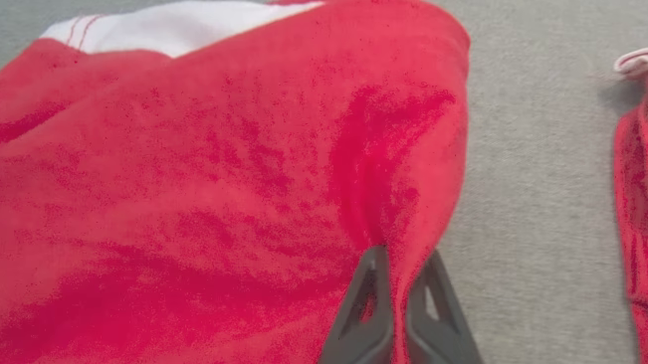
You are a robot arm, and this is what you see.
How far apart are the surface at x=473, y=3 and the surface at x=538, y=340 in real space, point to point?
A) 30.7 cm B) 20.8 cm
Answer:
B
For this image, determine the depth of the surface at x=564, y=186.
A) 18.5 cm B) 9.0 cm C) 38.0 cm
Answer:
A
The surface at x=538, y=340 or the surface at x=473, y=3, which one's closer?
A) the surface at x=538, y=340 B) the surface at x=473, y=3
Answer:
A
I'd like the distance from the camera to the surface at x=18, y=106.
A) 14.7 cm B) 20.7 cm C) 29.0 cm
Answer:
A
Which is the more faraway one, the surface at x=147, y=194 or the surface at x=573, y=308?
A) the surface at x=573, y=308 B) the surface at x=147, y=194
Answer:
A
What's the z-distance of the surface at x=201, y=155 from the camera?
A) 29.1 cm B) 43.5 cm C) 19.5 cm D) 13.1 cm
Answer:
D
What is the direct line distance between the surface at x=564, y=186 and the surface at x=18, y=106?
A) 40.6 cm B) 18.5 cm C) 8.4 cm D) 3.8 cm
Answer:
B
